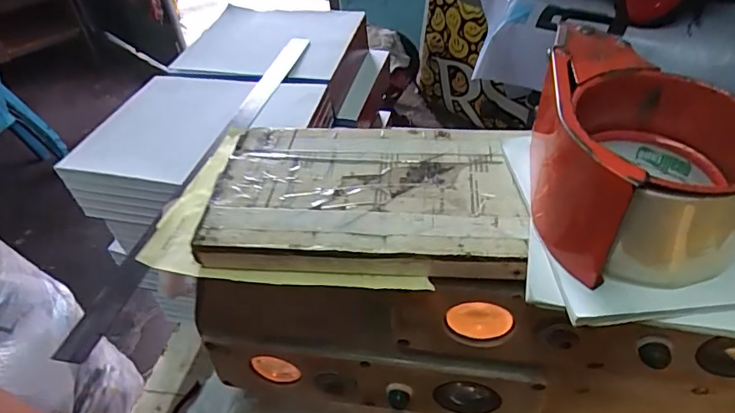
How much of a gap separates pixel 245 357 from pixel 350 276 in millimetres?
144

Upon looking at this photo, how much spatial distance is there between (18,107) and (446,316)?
2.579 meters

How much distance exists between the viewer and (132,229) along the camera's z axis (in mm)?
476

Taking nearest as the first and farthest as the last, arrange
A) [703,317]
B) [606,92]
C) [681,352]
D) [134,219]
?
[703,317]
[606,92]
[681,352]
[134,219]

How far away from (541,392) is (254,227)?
0.210 m

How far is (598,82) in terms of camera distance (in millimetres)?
227

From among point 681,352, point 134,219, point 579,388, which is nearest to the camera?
point 681,352

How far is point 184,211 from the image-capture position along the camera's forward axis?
29.8cm

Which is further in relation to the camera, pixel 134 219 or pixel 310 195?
pixel 134 219

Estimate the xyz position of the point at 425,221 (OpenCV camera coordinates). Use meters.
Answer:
(0.029, 0.008, 0.254)

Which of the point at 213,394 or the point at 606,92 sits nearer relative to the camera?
the point at 606,92

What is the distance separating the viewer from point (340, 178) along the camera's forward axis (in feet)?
0.935

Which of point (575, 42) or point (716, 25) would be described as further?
point (716, 25)

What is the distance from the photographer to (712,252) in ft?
0.694

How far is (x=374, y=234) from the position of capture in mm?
253

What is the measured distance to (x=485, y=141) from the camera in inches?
11.77

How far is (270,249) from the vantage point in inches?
9.86

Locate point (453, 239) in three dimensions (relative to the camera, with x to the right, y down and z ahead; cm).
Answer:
(4.2, 1.6, 24.4)

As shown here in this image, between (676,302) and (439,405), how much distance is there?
0.194 m

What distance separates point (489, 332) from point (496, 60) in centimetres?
71.1

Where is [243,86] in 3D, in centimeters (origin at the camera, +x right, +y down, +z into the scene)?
(-13.8, -13.3, 55.5)

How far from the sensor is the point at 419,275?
250 mm

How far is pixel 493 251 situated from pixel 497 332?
75mm
